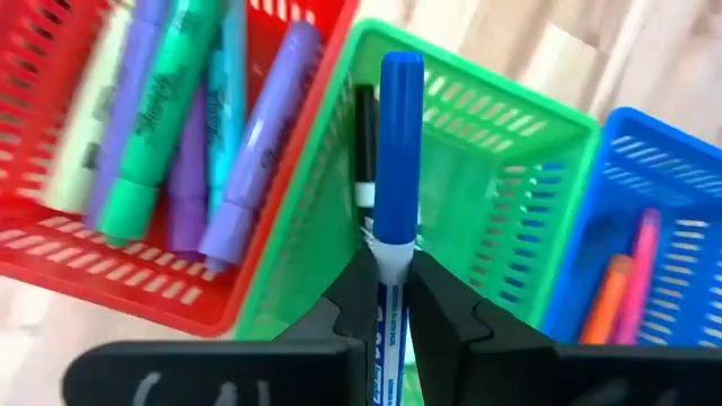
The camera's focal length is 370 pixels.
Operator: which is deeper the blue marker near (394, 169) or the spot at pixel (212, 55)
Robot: spot at pixel (212, 55)
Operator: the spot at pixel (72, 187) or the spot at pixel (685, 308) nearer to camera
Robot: spot at pixel (72, 187)
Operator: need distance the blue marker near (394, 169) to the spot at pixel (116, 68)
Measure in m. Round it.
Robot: 0.14
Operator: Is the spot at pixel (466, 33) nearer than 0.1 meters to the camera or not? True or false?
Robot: False
